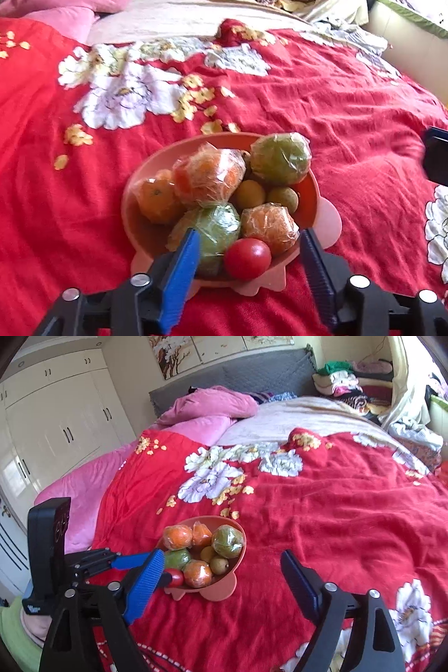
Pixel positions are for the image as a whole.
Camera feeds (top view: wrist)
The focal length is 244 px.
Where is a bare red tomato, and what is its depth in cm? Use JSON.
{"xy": [247, 259], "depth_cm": 13.9}
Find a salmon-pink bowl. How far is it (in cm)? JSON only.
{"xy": [312, 196], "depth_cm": 19.0}
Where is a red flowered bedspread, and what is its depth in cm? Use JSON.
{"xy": [348, 113], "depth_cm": 29.8}
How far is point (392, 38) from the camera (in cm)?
135.8
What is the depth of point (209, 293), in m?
0.144
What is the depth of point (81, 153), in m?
0.191
